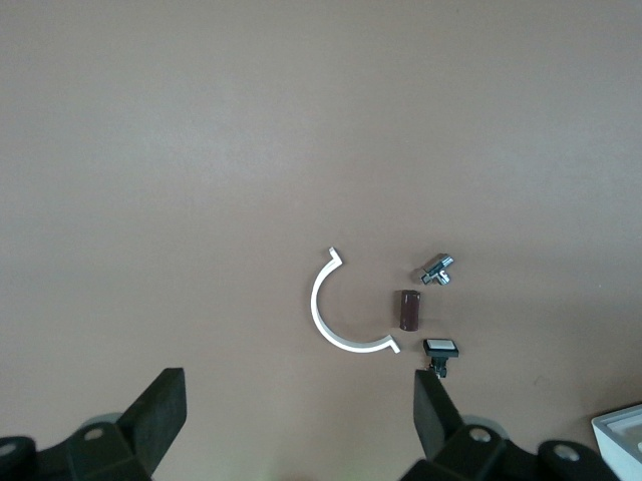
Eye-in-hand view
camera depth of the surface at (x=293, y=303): 644mm
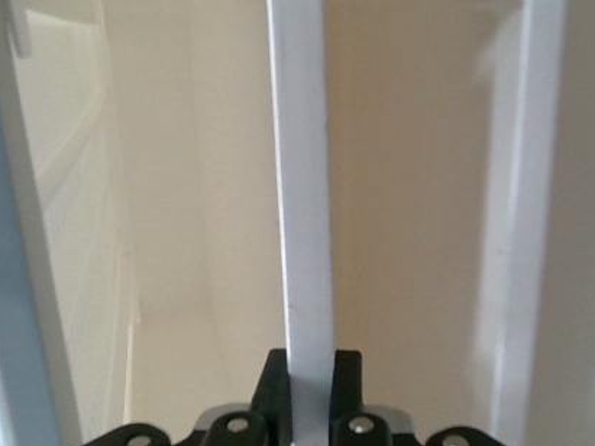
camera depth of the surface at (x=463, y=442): 111mm
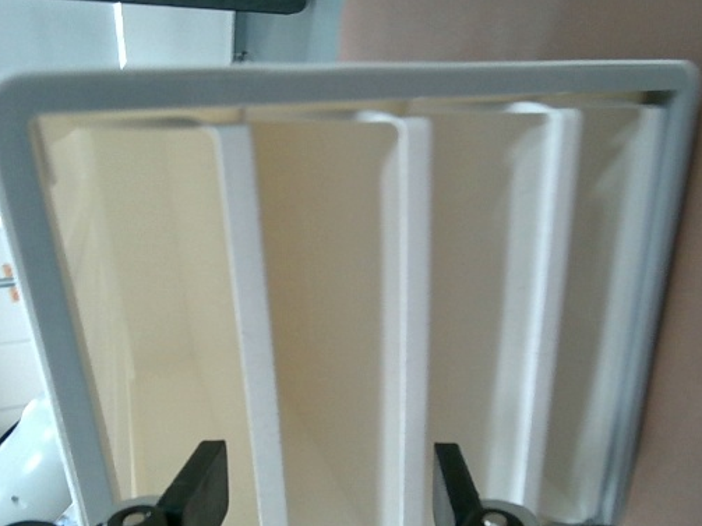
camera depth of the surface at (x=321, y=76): 183mm
